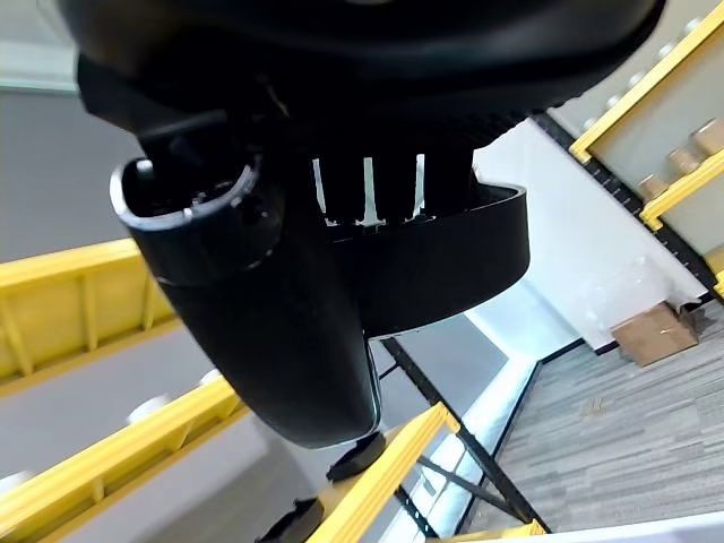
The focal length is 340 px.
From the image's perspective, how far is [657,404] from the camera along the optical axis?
5.327 ft

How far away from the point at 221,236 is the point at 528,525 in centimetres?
106.2

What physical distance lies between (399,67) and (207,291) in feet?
0.167

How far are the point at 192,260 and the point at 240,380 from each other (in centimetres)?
3.3

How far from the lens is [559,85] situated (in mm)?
53

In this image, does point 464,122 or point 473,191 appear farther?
point 473,191

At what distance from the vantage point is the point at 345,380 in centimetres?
8.3

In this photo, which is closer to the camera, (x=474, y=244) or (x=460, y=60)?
(x=460, y=60)

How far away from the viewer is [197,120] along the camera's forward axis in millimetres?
56

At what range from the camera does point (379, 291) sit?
0.278 feet

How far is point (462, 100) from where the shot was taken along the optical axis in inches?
2.19

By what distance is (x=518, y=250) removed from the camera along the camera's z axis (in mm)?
94

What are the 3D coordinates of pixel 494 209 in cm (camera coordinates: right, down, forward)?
(3.4, -1.8, 8.7)

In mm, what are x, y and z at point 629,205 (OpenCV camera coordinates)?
(899, -251, 1151)

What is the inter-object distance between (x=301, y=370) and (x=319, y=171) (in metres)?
0.049

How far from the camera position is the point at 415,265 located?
3.30 inches

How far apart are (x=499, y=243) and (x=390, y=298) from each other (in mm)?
32

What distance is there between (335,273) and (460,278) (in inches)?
1.32

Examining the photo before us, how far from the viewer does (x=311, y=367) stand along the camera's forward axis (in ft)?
0.259

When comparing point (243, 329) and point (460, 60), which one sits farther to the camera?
point (243, 329)

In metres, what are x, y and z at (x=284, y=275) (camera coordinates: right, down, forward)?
(-0.015, -0.001, 0.068)
